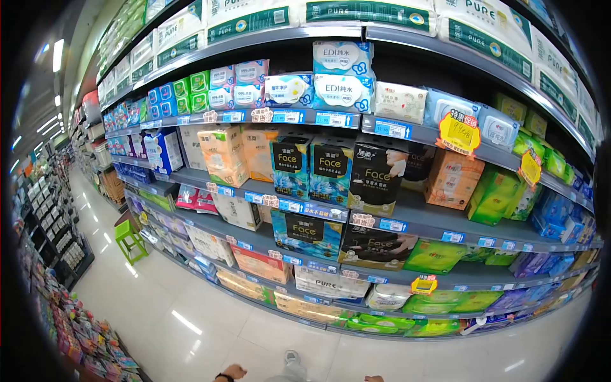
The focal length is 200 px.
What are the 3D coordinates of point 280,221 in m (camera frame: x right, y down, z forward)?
(-0.133, 0.138, 0.863)

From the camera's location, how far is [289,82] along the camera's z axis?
49.9cm

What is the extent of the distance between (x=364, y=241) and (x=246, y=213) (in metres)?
0.616

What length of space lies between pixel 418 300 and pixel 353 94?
1157 mm

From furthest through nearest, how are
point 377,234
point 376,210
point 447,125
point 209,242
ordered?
point 209,242, point 377,234, point 376,210, point 447,125

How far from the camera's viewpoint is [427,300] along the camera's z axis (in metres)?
0.900

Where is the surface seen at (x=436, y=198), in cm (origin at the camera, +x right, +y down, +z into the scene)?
(51.4, 3.3, 68.0)

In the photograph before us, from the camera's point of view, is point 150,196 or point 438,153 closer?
point 438,153

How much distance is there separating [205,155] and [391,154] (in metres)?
0.714

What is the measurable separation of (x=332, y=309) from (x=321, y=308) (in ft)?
0.265

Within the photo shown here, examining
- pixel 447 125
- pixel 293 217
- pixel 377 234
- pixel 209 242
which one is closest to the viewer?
pixel 447 125

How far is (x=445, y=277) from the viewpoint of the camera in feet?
2.547

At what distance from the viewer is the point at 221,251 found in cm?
120.8

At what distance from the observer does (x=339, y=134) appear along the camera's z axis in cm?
68.7

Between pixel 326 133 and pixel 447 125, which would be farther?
pixel 326 133

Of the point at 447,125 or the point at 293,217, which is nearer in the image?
the point at 447,125

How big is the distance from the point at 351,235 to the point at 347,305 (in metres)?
0.697

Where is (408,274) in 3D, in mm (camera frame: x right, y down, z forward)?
(490, 419, 823)

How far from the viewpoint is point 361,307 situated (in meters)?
1.110

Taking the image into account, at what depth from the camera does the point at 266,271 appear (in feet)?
3.904

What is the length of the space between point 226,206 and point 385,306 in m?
1.124

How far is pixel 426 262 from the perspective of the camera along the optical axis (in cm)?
77.4

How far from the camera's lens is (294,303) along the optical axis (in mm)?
1283
